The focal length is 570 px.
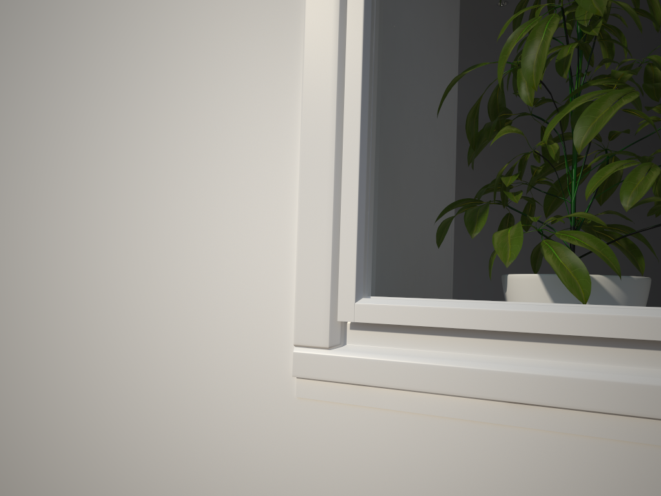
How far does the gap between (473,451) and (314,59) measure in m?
0.41

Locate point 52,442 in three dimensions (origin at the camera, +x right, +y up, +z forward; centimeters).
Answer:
(-36, -23, 75)

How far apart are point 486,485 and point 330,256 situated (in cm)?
25

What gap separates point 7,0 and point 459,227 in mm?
5073

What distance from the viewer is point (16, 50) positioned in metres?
0.82

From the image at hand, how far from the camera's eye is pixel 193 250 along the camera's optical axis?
2.15 ft

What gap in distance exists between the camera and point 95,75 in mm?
744

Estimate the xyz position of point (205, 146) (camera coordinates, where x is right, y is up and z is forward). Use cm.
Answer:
(-14, 14, 65)

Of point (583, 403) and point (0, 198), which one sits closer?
point (583, 403)

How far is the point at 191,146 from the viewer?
0.66 metres

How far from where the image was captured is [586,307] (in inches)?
18.4

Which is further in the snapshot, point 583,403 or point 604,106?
point 604,106

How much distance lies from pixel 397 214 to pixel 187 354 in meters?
0.43

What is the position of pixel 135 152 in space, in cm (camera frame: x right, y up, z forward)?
(-24, 15, 70)

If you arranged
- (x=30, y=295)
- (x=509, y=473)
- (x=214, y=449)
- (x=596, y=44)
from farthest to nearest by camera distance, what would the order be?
1. (x=596, y=44)
2. (x=30, y=295)
3. (x=214, y=449)
4. (x=509, y=473)

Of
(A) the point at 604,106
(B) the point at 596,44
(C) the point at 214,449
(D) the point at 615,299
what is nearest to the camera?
(A) the point at 604,106

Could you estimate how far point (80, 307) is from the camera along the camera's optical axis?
74 centimetres

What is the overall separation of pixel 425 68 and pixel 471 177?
471 cm

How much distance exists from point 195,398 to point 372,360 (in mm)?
226

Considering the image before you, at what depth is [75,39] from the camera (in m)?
0.76

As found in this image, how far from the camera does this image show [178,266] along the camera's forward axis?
0.67m

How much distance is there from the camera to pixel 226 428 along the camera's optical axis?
2.05ft
